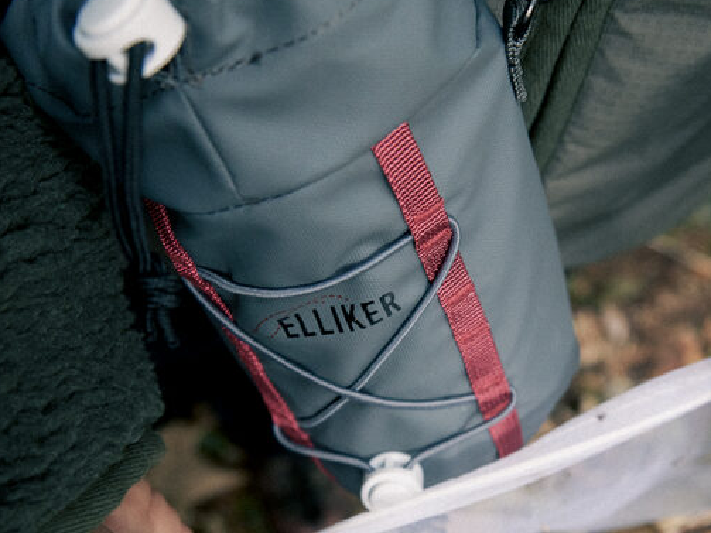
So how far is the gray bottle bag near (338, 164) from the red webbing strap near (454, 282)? Just about 0.061 m.
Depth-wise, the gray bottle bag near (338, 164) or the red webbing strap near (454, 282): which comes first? Pretty sure it's the gray bottle bag.
